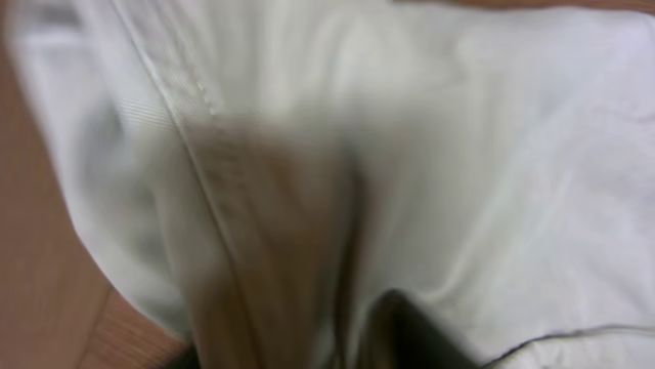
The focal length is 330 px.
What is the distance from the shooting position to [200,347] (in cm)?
6.4
